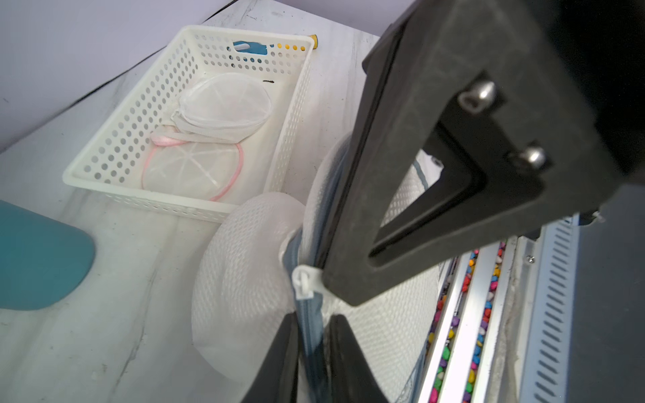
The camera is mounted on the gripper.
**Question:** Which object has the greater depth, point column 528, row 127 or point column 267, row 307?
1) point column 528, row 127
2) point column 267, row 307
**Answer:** 2)

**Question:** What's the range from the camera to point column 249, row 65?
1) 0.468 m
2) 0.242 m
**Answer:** 1)

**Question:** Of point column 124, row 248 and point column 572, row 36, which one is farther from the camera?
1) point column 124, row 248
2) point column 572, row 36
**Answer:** 1)

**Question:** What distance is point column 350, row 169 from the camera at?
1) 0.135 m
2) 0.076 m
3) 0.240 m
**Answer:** 2)

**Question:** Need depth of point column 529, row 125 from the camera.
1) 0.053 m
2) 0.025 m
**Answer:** 1)

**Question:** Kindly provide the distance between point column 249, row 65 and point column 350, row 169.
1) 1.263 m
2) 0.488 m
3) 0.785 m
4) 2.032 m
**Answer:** 2)

